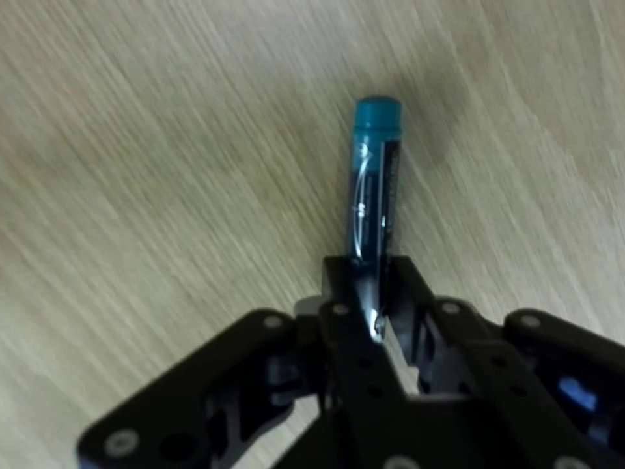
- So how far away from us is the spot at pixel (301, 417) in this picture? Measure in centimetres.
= 19.2
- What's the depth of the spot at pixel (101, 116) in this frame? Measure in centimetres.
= 15.0
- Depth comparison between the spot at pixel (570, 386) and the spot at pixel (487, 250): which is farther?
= spot at pixel (487, 250)
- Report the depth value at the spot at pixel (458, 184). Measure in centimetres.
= 16.9
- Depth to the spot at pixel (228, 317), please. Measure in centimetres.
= 17.7
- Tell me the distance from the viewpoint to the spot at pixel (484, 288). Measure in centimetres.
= 18.2
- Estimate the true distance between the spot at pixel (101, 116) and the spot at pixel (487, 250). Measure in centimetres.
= 14.1
